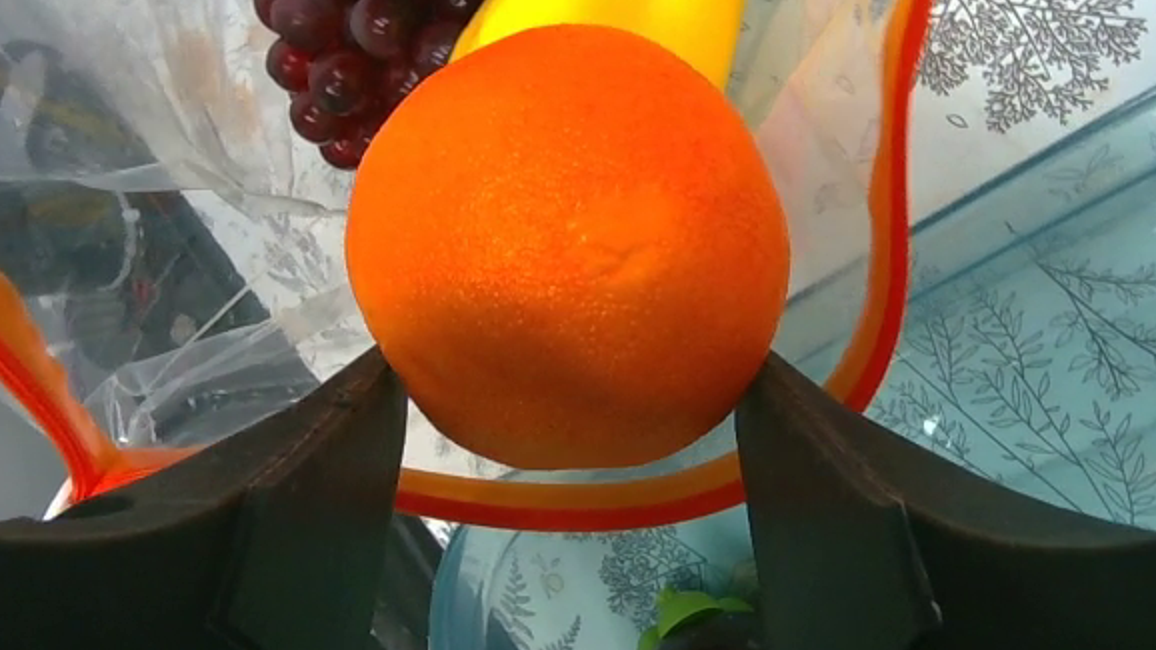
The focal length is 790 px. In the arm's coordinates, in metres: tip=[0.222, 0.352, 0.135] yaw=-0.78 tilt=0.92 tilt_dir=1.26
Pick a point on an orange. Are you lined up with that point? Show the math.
Orange: pixel (565, 241)
Spot straight below the gripper: (573, 361)
Gap right in the picture ≈ 0.020 m
Gap up in the picture ≈ 0.025 m
Picture right, in the arm's axes = (cos(yaw), sin(yaw)) = (cos(-0.78), sin(-0.78)) = (0.711, -0.703)
Picture up, in the arm's axes = (-sin(yaw), cos(yaw)) = (0.703, 0.711)
Move = gap right × picture right + gap up × picture up = 0.020 × (0.711, -0.703) + 0.025 × (0.703, 0.711) = (0.032, 0.004) m
Goal = tip + move = (0.222, 0.352) + (0.032, 0.004) = (0.254, 0.356) m
Distance to move = √(0.032² + 0.004²) = 0.032 m
Lined up (within 0.02 m)? 0.032 ≥ 0.02, so no
